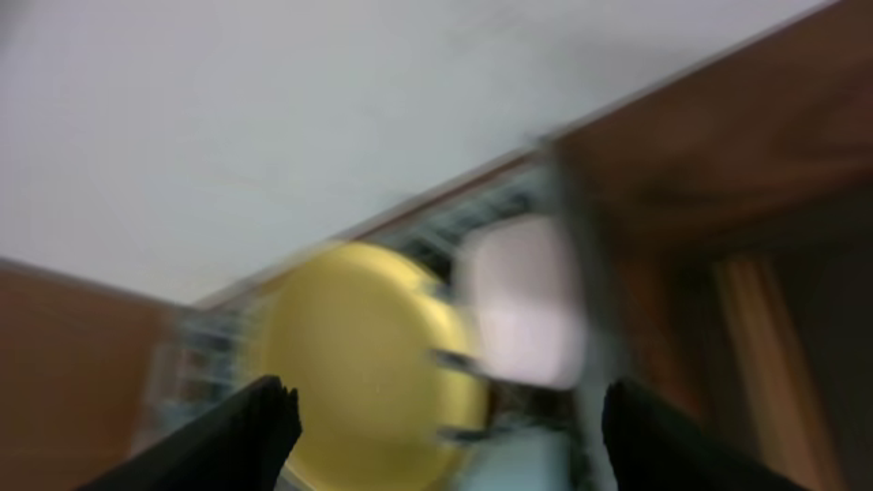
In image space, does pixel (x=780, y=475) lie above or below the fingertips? below
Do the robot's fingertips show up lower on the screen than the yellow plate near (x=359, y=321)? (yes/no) yes
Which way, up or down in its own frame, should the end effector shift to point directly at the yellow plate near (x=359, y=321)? down
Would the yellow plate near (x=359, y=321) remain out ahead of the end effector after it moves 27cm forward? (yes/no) no
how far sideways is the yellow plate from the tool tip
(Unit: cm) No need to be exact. 6cm to the left
